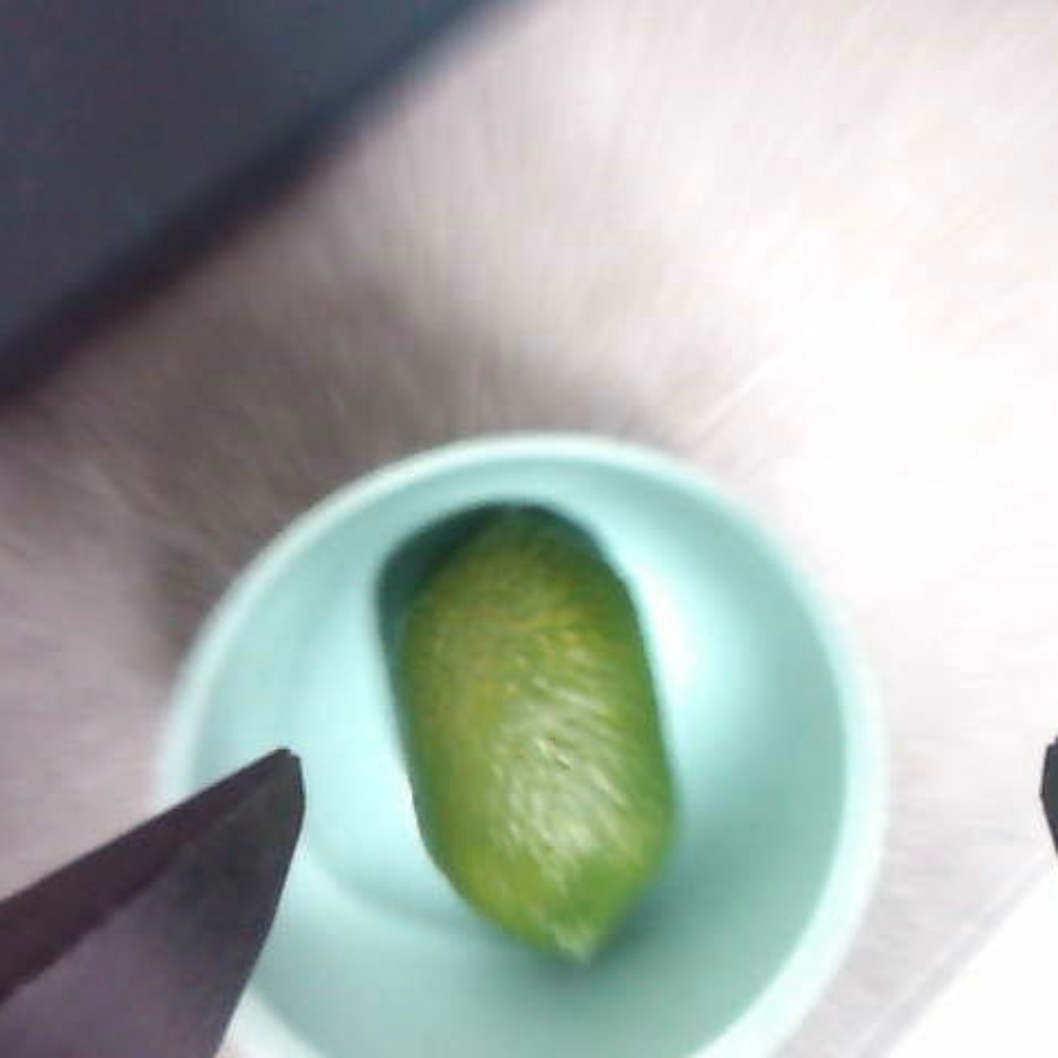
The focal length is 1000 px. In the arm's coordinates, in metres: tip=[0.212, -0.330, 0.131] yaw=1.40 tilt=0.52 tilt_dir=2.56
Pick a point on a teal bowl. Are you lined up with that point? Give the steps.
Teal bowl: at (796, 832)
Spot straight below the gripper: (609, 730)
Gap right in the picture: about 0.037 m
Gap up in the picture: about -0.021 m
Picture right, in the arm's axes = (cos(yaw), sin(yaw)) = (cos(1.40), sin(1.40)) = (0.170, 0.985)
Picture up, in the arm's axes = (-sin(yaw), cos(yaw)) = (-0.985, 0.170)
Move = gap right * picture right + gap up * picture up = 0.037 * (0.170, 0.985) + (-0.021) * (-0.985, 0.170) = (0.027, 0.033) m
Target = tip + move = (0.212, -0.330) + (0.027, 0.033) = (0.239, -0.297) m
Distance to move = sqrt(0.027^2 + 0.033^2) = 0.043 m
Lined up (within 0.02 m)? 0.043 >= 0.02, so no
